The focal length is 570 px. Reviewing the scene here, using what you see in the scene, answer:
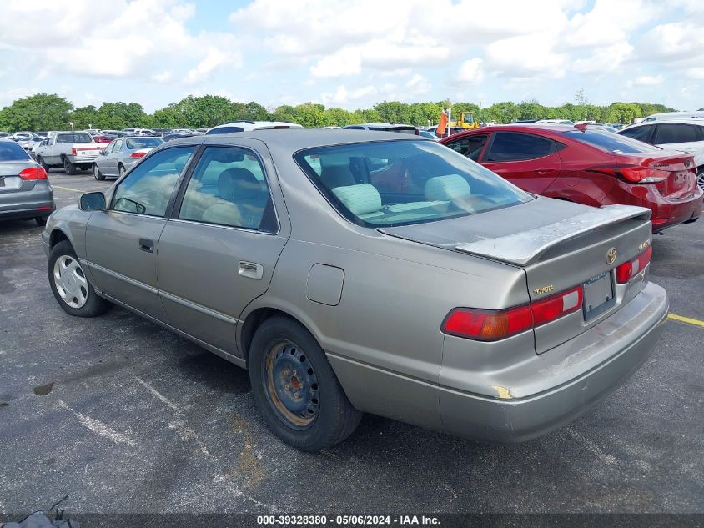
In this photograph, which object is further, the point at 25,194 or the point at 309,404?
the point at 25,194

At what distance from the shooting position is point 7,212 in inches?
332

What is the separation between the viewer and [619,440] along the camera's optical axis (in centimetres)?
293

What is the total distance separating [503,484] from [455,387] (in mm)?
783

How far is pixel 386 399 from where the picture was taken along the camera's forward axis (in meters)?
2.38

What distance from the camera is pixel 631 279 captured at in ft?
9.25

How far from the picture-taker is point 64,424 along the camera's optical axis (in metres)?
3.18

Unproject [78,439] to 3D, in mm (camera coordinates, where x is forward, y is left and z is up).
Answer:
(3028, 1462, -937)

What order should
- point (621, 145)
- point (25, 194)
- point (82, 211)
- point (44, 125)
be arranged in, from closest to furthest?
point (82, 211) < point (621, 145) < point (25, 194) < point (44, 125)

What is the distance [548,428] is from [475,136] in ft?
19.1

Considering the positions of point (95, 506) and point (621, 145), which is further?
point (621, 145)

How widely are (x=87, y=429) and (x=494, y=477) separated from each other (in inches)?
86.1

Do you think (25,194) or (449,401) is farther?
(25,194)

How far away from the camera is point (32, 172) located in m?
8.69

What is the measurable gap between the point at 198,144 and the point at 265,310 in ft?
4.37

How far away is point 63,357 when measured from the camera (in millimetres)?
4095

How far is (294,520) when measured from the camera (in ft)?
7.84

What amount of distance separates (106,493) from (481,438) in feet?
5.58

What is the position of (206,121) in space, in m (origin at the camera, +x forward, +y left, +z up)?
(76.14, 19.59, 19.20)

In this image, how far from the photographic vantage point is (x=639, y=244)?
2.84 m

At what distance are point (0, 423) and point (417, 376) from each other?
2.49 metres

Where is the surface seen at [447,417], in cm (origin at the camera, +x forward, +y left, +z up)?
(222, -37, -60)

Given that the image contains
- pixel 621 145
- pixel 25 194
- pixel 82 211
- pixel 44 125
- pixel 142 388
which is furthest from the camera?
pixel 44 125
